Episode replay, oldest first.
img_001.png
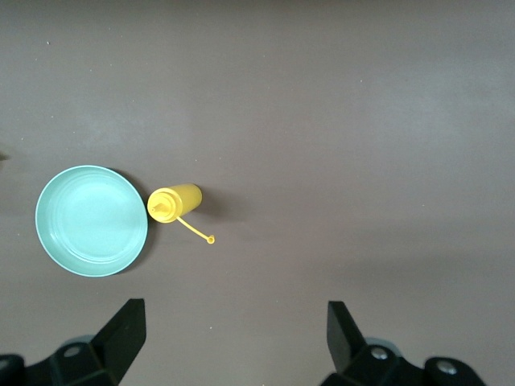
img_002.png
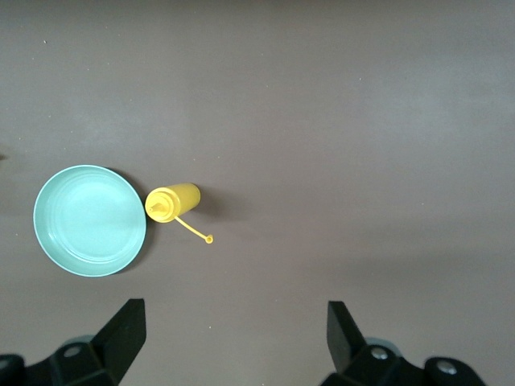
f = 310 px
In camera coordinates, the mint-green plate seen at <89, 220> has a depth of 0.559 m.
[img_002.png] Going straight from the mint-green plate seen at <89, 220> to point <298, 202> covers 0.378 m.
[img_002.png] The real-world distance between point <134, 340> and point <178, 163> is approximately 0.439 m.
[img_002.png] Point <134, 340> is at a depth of 0.137 m.
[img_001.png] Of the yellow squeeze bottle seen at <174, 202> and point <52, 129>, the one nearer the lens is the yellow squeeze bottle seen at <174, 202>.
